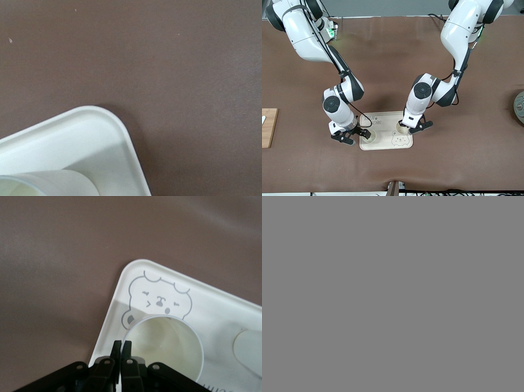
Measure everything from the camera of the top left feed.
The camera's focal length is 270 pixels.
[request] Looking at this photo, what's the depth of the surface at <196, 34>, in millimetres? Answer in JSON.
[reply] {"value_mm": 209}
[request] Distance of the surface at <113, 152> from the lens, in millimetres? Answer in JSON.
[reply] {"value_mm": 207}
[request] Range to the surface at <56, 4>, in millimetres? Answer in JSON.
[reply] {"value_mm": 232}
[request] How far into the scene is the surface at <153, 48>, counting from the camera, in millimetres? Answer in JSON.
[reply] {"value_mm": 214}
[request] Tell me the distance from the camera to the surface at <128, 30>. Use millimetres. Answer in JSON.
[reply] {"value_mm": 219}
